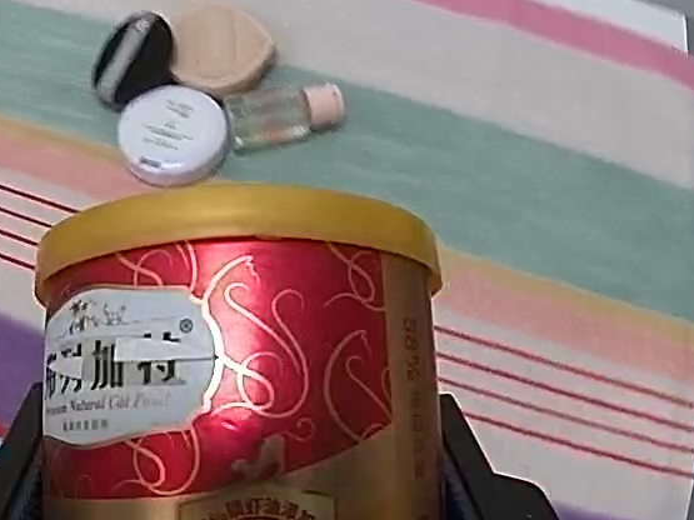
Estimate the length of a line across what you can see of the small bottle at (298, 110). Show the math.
Actual size ≈ 6.0 cm
Opposite edges: (232, 125), (343, 101)
Apparent size = √((343 − 232)² + (125 − 101)²) = 114 px
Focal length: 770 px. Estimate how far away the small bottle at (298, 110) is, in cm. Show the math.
Depth = focal length × actual size ÷ apparent size = 770 × 6.0 ÷ 114 = 40.5 cm
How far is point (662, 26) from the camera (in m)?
0.447
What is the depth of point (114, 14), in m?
0.462
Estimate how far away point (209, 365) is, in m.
0.078
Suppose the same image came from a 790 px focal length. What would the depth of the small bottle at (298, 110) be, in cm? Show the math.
Depth = focal length × actual size ÷ apparent size = 790 × 6.0 ÷ 114 = 41.6 cm
